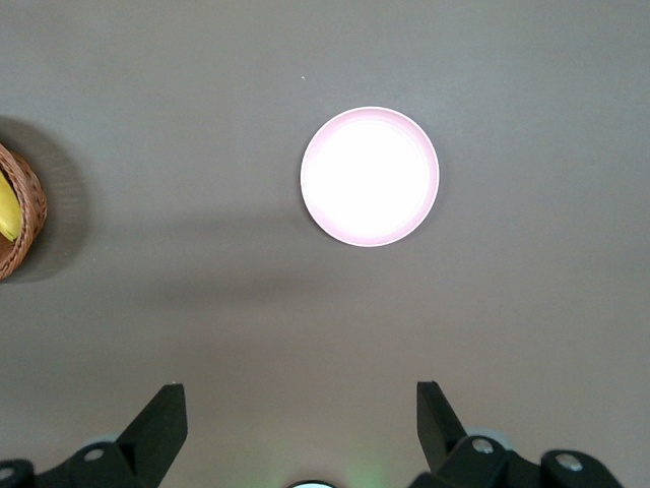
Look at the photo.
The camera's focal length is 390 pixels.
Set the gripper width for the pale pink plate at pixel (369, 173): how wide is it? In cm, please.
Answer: Roughly 19.6 cm.
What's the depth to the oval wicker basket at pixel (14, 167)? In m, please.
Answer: 0.516 m, roughly.
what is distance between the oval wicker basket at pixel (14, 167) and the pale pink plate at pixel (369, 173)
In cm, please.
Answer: They're about 47.8 cm apart.
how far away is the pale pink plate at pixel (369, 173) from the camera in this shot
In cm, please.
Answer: 56.8 cm or so.
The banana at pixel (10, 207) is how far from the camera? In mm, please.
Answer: 542 mm, roughly.
